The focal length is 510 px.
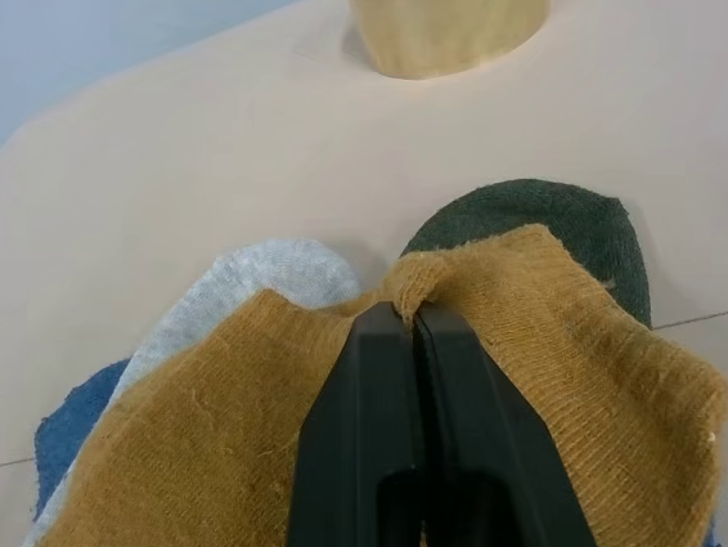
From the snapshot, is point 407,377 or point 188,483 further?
point 188,483

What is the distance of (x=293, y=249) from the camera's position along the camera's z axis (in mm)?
182

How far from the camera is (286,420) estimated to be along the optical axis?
101 millimetres

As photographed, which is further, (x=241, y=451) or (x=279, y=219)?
(x=279, y=219)

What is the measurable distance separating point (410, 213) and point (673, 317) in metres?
0.10

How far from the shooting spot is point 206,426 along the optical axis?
0.10 m

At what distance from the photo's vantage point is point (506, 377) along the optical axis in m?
0.07

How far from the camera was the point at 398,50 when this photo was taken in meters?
0.28

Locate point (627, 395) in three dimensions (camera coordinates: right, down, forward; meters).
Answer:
(0.050, 0.023, 0.096)

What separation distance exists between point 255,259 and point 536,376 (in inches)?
4.36

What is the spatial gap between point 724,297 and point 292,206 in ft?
0.54

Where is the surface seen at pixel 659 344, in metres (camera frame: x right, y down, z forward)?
(0.057, 0.014, 0.098)

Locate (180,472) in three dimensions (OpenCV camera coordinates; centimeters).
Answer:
(-3.5, 3.8, 9.5)

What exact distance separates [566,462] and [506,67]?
0.22 m

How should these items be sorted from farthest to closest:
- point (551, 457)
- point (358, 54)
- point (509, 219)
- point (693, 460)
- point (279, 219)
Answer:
point (358, 54) → point (279, 219) → point (509, 219) → point (693, 460) → point (551, 457)

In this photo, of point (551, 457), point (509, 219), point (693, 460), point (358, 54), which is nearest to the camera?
point (551, 457)

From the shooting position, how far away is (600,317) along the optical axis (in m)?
0.11

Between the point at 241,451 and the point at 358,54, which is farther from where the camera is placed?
the point at 358,54

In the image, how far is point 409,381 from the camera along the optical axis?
0.07 meters

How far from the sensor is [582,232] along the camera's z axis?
5.94 inches

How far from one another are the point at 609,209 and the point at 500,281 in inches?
2.40

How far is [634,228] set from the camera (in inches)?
6.33

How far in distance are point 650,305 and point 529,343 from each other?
0.06 metres
